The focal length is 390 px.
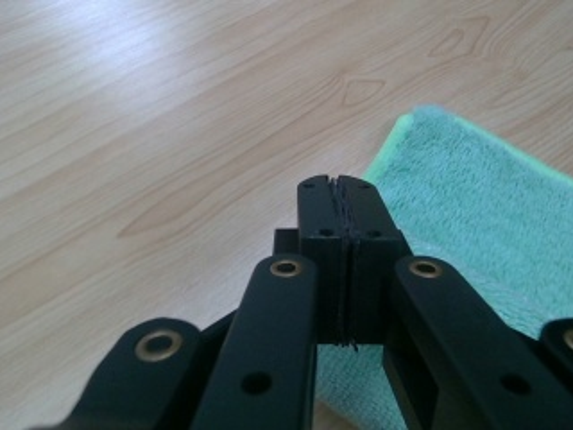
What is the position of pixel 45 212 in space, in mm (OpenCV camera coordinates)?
(-103, -1, 172)

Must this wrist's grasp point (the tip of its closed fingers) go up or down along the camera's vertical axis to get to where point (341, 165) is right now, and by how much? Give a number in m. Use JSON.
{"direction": "up", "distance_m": 0.026}

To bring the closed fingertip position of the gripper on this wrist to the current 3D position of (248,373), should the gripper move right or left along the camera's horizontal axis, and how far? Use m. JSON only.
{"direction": "left", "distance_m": 0.021}

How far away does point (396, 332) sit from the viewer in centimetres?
8.1

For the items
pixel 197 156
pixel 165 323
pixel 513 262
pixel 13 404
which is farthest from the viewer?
pixel 197 156

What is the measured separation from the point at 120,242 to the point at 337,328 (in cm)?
11.2

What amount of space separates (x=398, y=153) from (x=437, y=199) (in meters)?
0.029

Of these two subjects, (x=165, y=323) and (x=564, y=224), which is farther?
(x=564, y=224)

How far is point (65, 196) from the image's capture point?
0.176 m

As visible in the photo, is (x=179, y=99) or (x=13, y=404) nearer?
(x=13, y=404)

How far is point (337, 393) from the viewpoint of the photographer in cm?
12.2

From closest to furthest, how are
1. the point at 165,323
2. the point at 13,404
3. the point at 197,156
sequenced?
the point at 165,323, the point at 13,404, the point at 197,156

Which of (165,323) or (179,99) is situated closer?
(165,323)

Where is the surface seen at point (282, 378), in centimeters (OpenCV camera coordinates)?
(-0.1, 2.2, 5.3)

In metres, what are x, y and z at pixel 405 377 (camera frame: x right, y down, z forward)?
(0.024, 0.032, 0.075)

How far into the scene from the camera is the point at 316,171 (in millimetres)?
184

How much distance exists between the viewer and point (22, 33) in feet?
0.737

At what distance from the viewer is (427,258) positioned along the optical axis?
8.2 centimetres

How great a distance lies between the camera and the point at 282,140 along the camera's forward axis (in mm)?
192

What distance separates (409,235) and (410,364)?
0.099 m

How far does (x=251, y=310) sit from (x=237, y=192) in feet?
0.376

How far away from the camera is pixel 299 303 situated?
0.226 ft

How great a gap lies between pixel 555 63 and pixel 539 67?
0.012m

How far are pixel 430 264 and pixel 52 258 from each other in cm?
14.9

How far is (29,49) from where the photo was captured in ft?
0.718

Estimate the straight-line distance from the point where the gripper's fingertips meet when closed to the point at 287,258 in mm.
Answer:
32

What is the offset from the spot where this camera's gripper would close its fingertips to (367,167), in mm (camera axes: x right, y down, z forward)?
(23, -25, 75)
